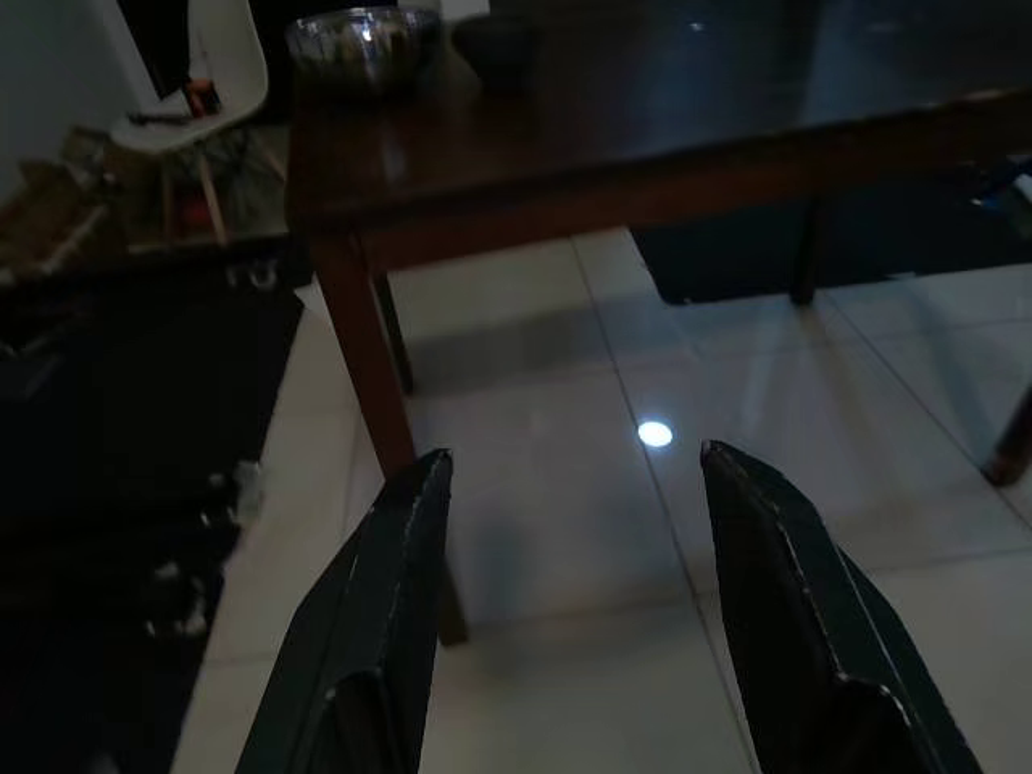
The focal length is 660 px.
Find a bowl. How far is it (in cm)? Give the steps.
Position in the image: (381, 60)
Opposite edges: (292, 56), (436, 49)
Apparent size = √((436 − 292)² + (56 − 49)²) = 144 px
Actual size ≈ 15.4 cm
Distance from the camera = focal length × actual size ÷ apparent size = 660 × 15.4 ÷ 144 = 70.6 cm
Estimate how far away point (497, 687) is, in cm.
82.8
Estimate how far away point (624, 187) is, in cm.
50.4
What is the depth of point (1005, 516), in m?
0.973
